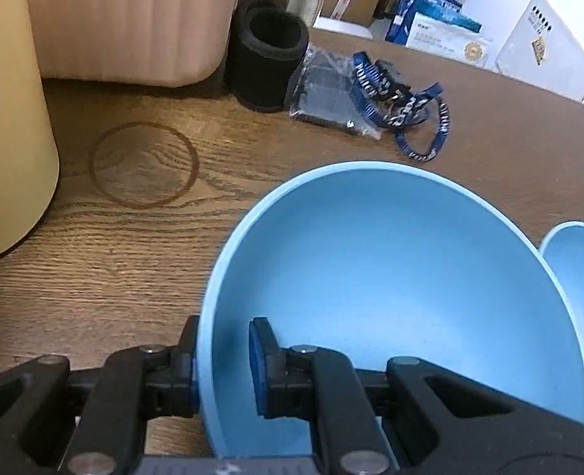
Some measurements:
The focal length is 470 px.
Prompt: What's the depth of the blue bowl @ [395, 291] in this frame? No need to be exact.
Response: around 19 centimeters

Prompt: Range to the spot at pixel [508, 380]? No need to be exact.
Response: around 17 centimeters

Prompt: What distance separates the spot at pixel [229, 46] from the camera? No need to be exact.
Response: around 34 centimeters

